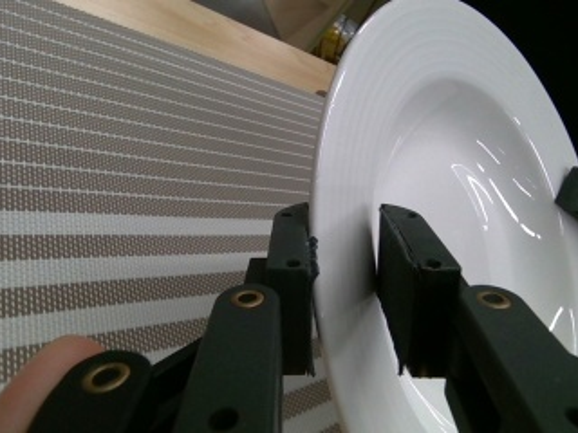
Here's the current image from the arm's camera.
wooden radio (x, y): Not in frame.
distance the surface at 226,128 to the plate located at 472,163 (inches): 6.6
